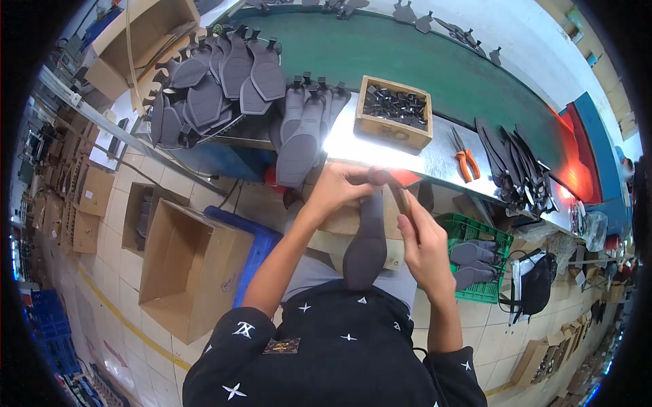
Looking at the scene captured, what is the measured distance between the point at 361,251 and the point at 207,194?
1262mm

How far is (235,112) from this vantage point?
1.259 ft

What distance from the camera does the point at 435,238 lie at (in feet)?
0.800

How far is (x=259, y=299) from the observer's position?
1.168ft

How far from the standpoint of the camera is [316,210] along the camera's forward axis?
0.344m

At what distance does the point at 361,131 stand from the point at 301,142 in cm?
14.3

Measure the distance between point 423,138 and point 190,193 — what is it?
1.464 meters

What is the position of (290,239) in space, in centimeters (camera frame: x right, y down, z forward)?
(-6.9, 5.0, 35.4)

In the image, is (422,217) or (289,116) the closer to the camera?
(422,217)

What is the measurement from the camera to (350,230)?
1.320 ft

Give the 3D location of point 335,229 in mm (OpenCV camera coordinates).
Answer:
(9, 38, 402)

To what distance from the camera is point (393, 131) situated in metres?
0.425

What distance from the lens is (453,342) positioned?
274mm

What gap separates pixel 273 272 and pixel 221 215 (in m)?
0.729

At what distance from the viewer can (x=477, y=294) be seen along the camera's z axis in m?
0.625

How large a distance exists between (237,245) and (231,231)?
0.315 ft

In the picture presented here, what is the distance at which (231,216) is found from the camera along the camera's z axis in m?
0.963

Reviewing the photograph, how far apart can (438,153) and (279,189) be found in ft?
3.116

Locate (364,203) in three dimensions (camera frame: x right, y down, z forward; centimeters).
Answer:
(6.6, -1.2, 39.4)
